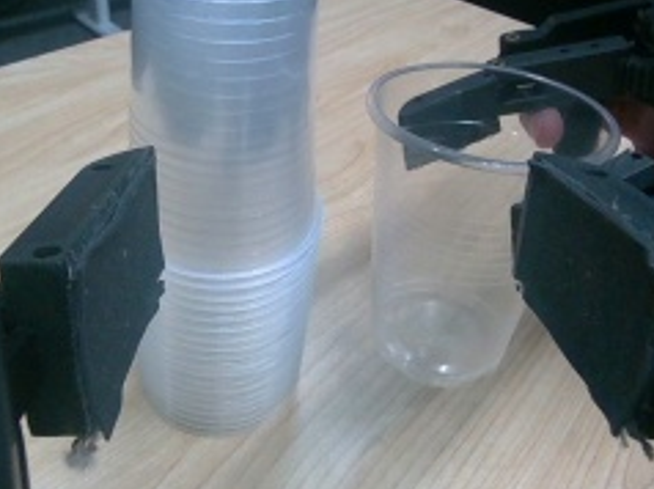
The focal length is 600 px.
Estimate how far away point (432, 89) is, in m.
0.211
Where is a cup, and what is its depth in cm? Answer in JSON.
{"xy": [449, 179], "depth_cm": 15.8}
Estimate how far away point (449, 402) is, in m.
0.259
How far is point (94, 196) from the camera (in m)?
0.086
